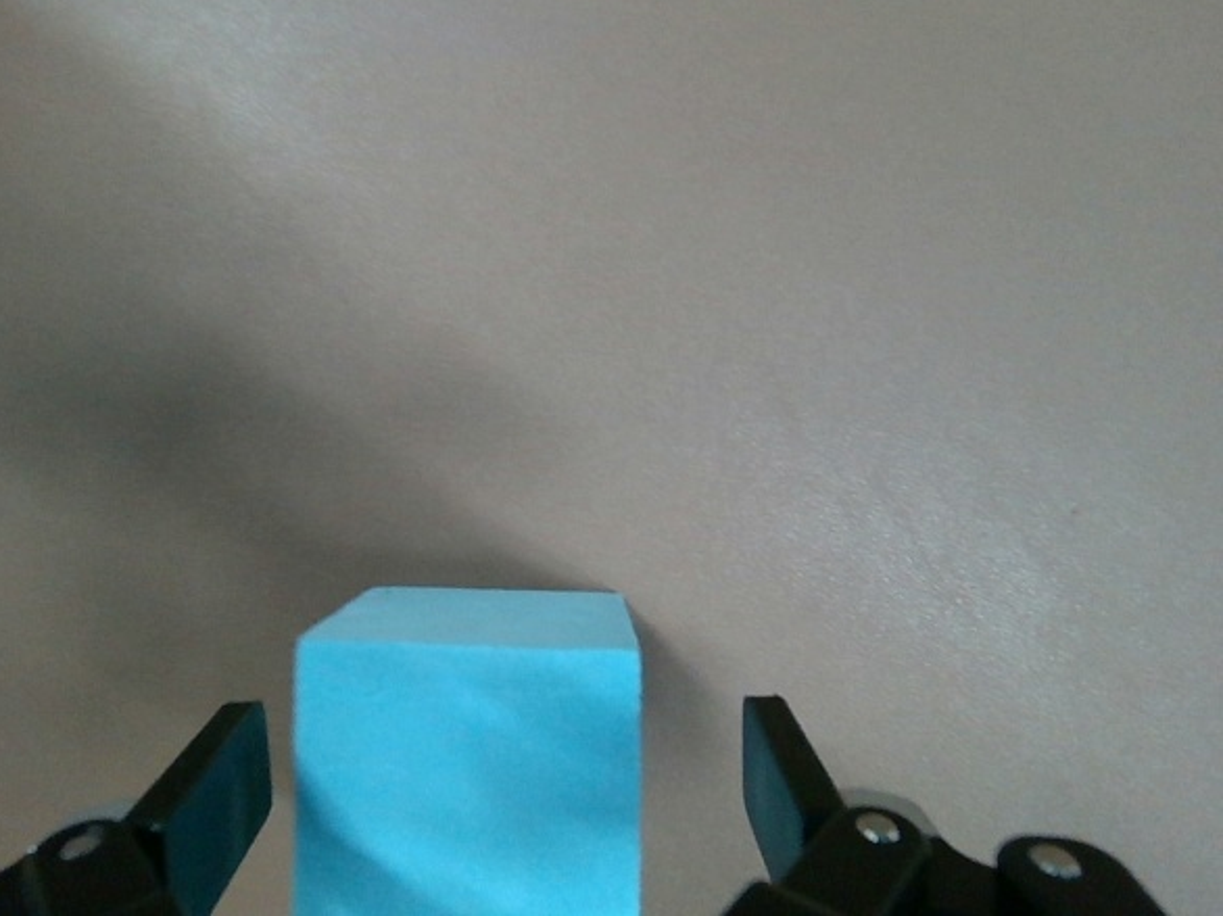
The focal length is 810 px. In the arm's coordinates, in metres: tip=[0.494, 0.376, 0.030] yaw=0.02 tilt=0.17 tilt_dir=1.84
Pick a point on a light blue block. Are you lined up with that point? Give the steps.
Light blue block: pixel (468, 752)
Going straight down, the gripper lands at: (507, 712)
Offset right in the picture ≈ -0.004 m
Offset up in the picture ≈ 0.003 m
Picture right, in the arm's axes = (cos(yaw), sin(yaw)) = (cos(0.02), sin(0.02)) = (1.000, 0.020)
Picture up, in the arm's axes = (-sin(yaw), cos(yaw)) = (-0.020, 1.000)
Move = offset right × picture right + offset up × picture up = -0.004 × (1.000, 0.020) + 0.003 × (-0.020, 1.000) = (-0.004, 0.003) m
Goal = tip + move = (0.494, 0.376) + (-0.004, 0.003) = (0.490, 0.379) m
Length of the move = √((-0.004)² + 0.003²) = 0.005 m
Lined up (within 0.02 m)? 0.005 < 0.02, so yes
